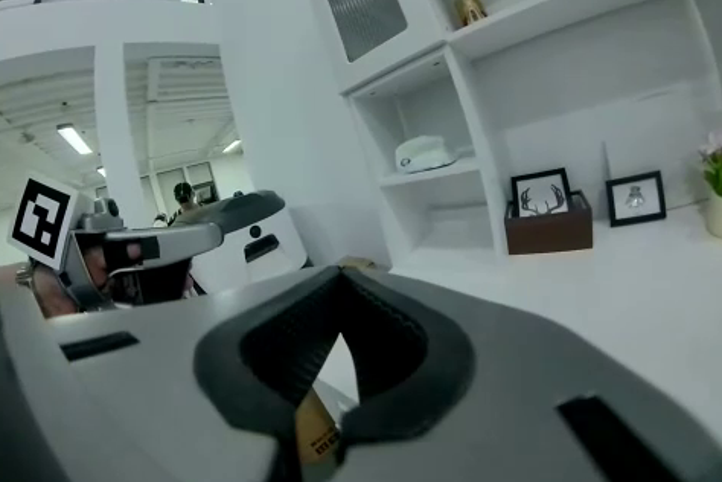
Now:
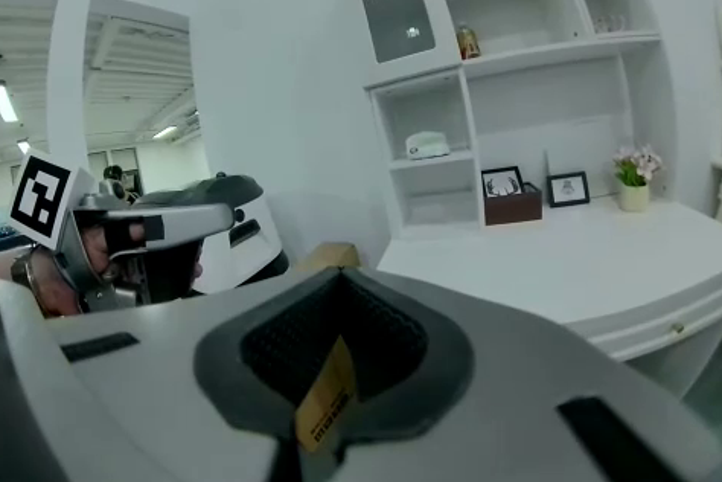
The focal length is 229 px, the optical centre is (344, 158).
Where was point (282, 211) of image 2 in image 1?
[310, 222]
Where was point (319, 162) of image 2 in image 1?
[336, 173]
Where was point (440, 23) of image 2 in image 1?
out of view
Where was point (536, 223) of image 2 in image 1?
[583, 253]
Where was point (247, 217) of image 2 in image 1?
[264, 232]
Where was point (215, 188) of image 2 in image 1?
[231, 206]
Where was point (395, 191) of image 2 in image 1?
[393, 210]
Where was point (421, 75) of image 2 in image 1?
[398, 67]
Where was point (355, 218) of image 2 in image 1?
[376, 232]
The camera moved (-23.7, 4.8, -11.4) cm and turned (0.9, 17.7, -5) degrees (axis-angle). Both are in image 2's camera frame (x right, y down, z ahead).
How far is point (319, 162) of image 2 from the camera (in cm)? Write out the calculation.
Match in image 1: (336, 173)
Lens distortion: small
Corrected for the turn = (336, 173) rotated by (-0.9, -17.7, 5) degrees = (260, 174)
Parallax in x = 260 - 319 = -59 px
Pixels from centre = 260 - 344 = -84 px
Depth = (focal length * move right - pixels from centre * move ahead) / parallax = (229 * (-23.7) - (-84) * (-11.4)) / (-59) = (-5427.3 - 957.6) / (-59) = -6384.9 / (-59) = 108.2 cm
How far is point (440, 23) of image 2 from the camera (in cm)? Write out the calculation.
Match in image 1: out of view, so can't triangulate
Estimated depth ~ 56.5 cm
